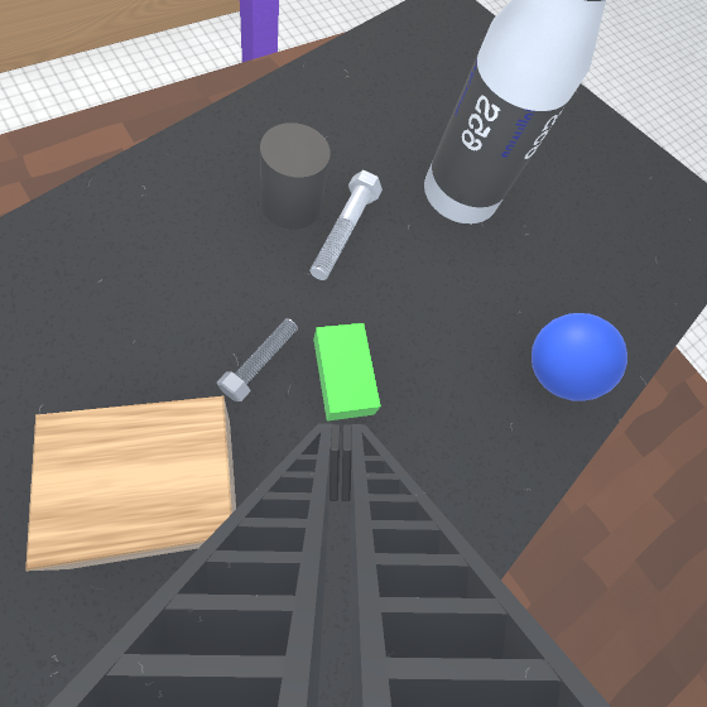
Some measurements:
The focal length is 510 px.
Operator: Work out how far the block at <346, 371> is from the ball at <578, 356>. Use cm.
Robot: 10.5 centimeters
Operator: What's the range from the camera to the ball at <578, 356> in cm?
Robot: 22.8 centimeters
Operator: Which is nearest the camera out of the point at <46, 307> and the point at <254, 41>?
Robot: The point at <46, 307>
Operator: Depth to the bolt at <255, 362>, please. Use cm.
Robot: 23.2 centimeters
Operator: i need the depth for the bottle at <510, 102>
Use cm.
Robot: 22.0 centimeters
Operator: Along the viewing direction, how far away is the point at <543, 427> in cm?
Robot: 25.4 centimeters
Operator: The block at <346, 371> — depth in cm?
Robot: 23.2 centimeters
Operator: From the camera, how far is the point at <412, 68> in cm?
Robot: 33.6 centimeters
